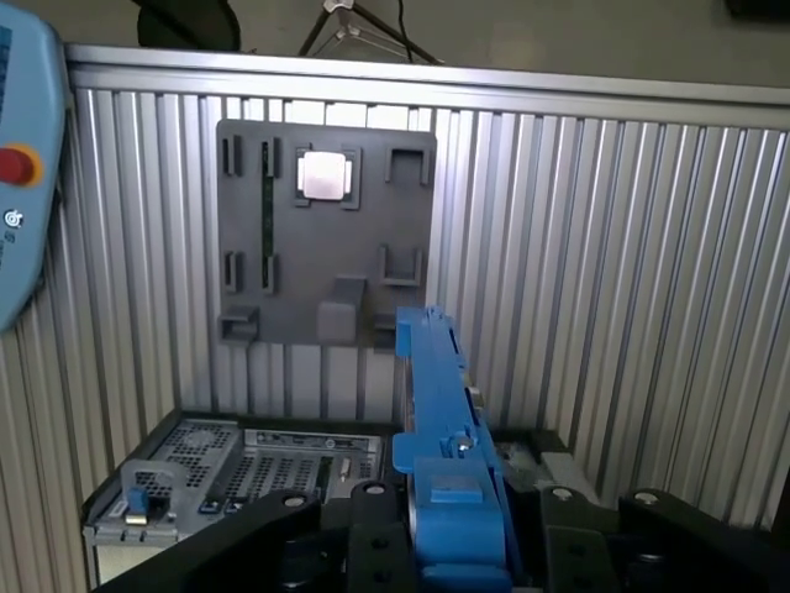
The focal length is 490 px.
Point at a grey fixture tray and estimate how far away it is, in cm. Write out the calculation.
Pixel: (325, 209)
Edges: (219, 230), (429, 239)
Size in the image = √((429 − 219)² + (239 − 230)²) = 210 px
Actual size ≈ 20.4 cm
Depth = focal length × actual size / size in the image = 490 × 20.4 / 210 = 47.6 cm
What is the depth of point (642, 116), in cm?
47.5
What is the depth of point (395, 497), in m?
0.116
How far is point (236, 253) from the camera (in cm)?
47.3
